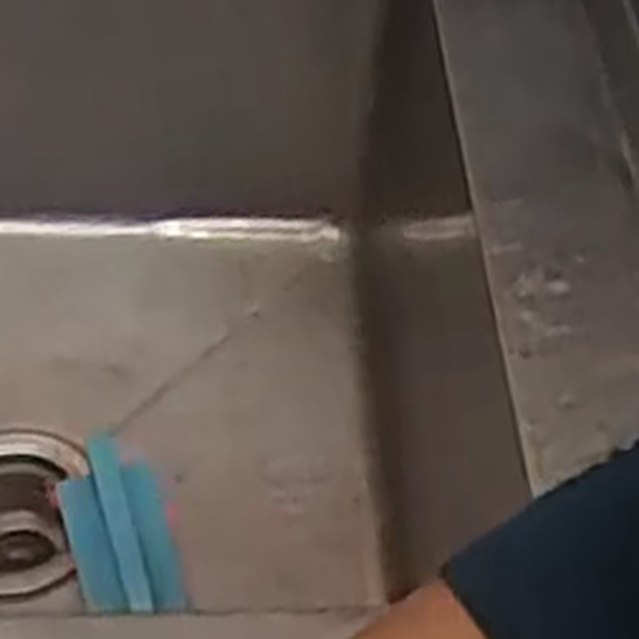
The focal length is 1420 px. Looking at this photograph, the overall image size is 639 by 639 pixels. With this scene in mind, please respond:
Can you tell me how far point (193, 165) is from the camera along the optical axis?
1.04m

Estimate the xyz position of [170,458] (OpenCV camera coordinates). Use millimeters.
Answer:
(-91, 84, 873)

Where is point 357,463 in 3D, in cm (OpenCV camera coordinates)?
(2.3, 8.8, 89.6)

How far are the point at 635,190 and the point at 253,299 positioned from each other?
0.43 metres

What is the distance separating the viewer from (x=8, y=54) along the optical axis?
3.001 ft

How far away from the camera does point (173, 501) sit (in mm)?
857

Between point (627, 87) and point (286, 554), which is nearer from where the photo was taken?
point (627, 87)

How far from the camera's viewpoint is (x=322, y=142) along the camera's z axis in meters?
1.04

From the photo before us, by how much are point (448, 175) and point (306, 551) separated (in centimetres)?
35.4

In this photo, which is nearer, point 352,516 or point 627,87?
point 627,87

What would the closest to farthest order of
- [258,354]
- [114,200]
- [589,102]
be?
[589,102]
[258,354]
[114,200]

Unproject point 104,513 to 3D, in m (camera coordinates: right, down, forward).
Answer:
(-0.123, 0.110, 0.824)

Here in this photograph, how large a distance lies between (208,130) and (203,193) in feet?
0.23

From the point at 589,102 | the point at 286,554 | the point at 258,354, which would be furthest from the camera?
the point at 258,354

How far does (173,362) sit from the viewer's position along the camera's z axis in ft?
3.27

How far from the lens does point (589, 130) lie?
27.50 inches

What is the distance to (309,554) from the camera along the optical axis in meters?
0.86

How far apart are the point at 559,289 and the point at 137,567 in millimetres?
329

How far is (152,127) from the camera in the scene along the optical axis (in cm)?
100.7

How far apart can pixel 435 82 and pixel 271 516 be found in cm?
33.8

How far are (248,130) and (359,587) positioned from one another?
342 mm

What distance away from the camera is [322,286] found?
0.99m

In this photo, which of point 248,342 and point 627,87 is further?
point 248,342
